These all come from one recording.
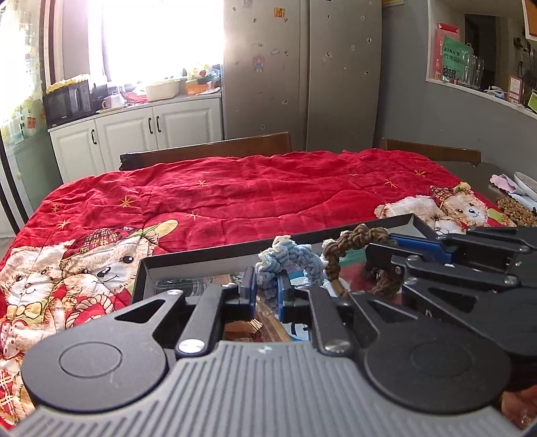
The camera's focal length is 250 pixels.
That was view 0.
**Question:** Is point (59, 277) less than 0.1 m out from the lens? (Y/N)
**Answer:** N

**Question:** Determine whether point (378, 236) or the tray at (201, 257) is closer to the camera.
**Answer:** point (378, 236)

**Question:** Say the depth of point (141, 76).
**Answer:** 1.642 m

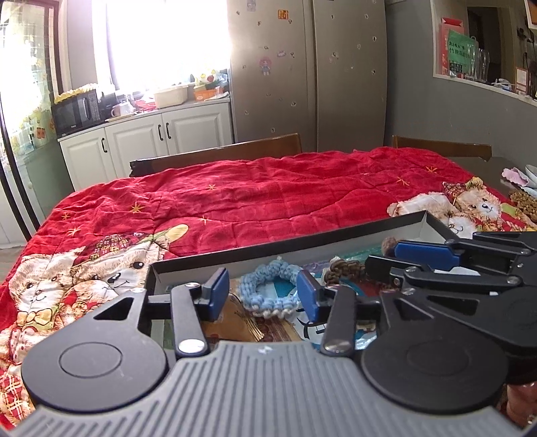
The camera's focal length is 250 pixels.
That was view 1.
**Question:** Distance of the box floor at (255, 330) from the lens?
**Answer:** 0.184 m

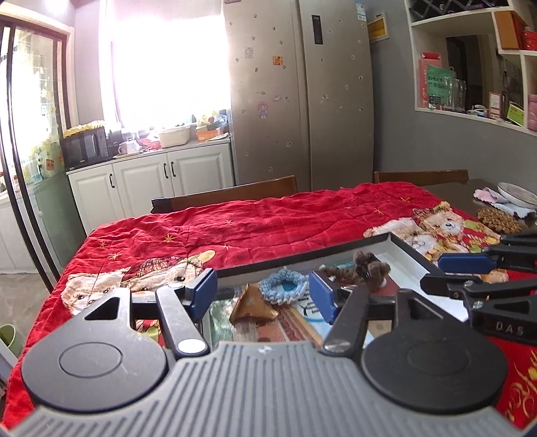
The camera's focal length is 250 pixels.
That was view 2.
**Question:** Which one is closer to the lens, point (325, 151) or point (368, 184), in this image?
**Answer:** point (368, 184)

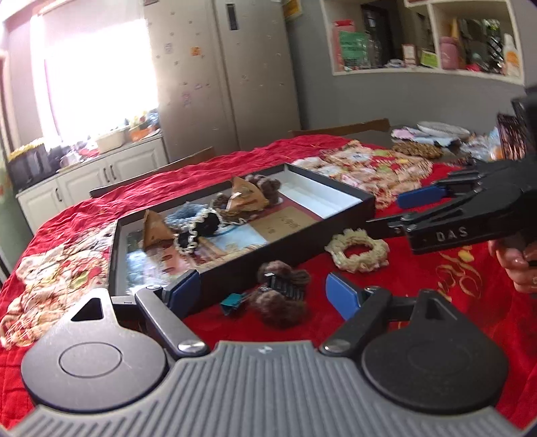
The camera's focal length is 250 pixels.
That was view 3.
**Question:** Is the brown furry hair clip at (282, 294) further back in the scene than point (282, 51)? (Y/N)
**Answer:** N

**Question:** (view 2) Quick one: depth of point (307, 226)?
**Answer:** 0.512 m

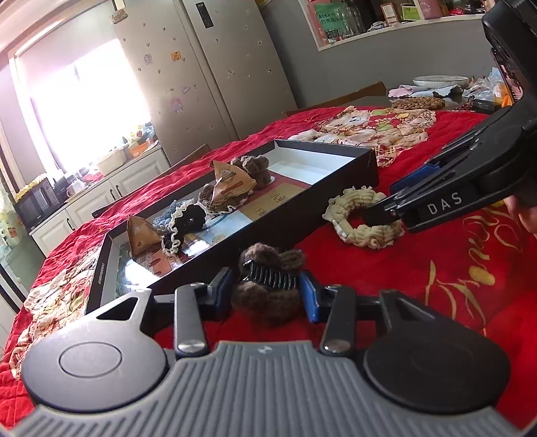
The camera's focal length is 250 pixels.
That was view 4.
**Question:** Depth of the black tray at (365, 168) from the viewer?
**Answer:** 0.237 m

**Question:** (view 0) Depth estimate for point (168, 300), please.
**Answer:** 0.085 m

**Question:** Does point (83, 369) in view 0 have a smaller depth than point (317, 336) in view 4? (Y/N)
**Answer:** Y

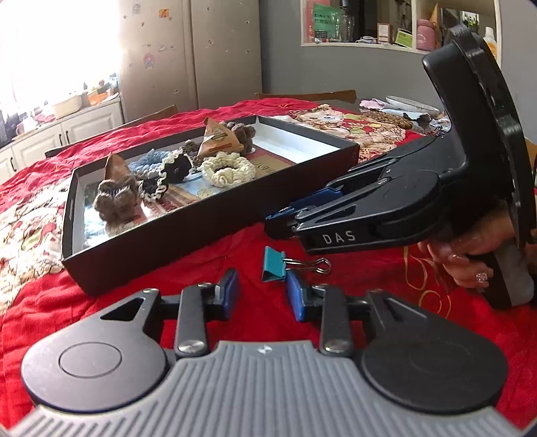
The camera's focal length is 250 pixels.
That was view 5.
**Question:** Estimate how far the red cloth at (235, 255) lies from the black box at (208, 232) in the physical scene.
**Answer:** 0.028 m

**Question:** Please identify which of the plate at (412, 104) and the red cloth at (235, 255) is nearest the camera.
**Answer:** the red cloth

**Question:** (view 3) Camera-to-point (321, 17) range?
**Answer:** 1.151 m

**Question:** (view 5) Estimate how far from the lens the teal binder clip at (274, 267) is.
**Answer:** 0.173 m

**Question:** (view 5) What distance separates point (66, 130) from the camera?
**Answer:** 1.227 m

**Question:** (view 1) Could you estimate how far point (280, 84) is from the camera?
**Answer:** 1.169 m

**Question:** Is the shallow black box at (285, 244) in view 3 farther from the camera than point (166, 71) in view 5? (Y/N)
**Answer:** N

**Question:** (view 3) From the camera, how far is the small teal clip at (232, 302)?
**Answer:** 0.212 m

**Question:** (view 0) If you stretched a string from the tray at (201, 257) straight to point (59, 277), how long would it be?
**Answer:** 0.205 m

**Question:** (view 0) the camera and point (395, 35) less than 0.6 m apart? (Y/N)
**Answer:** N

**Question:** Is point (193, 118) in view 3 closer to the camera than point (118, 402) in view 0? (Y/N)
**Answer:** N

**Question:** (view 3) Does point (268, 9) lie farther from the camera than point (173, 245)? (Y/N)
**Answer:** Y

